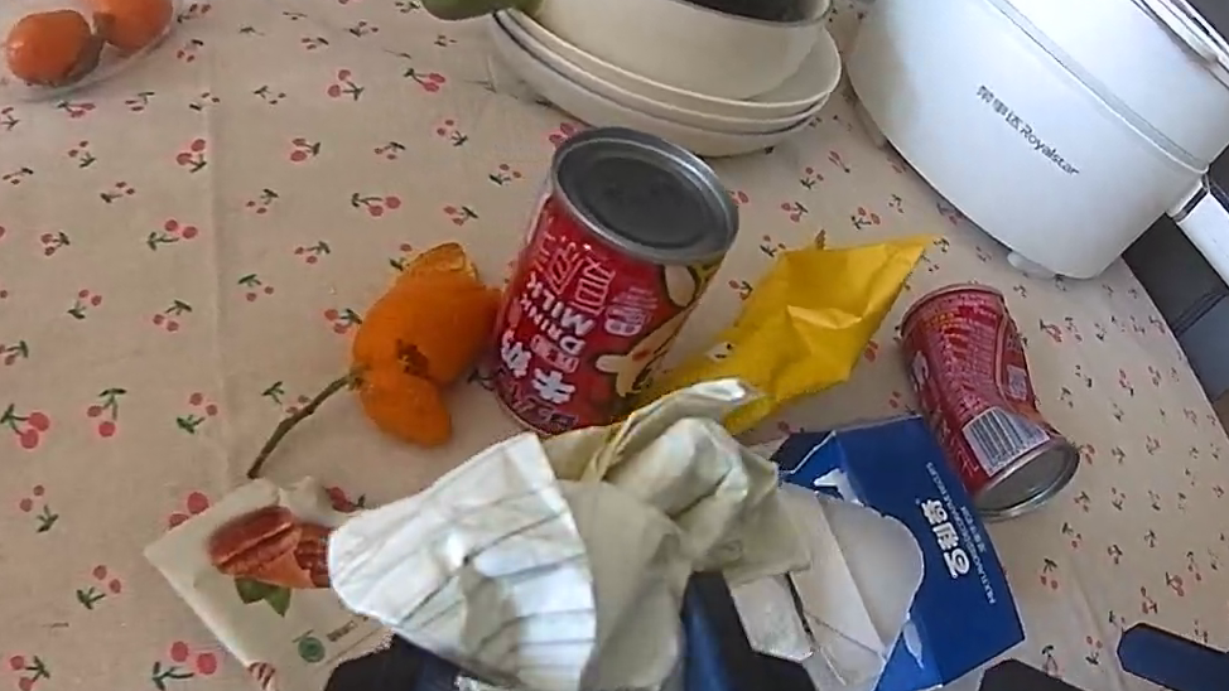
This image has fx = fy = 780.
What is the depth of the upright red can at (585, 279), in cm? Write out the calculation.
Actual size: about 4.7 cm
Opposite edges: (517, 255), (687, 317)
Size in pixels = sqrt((687 - 517)^2 + (317 - 255)^2) = 181 px
Depth = focal length * actual size / size in pixels = 780 * 4.7 / 181 = 20.3 cm
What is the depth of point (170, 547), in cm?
17.7
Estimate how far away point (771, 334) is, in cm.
21.6
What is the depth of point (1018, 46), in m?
0.295
